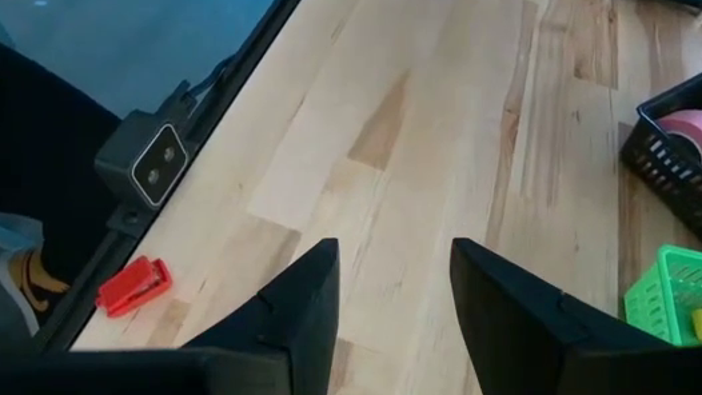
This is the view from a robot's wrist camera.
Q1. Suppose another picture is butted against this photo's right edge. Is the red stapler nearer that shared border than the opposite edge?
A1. no

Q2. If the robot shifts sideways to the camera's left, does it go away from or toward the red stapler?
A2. toward

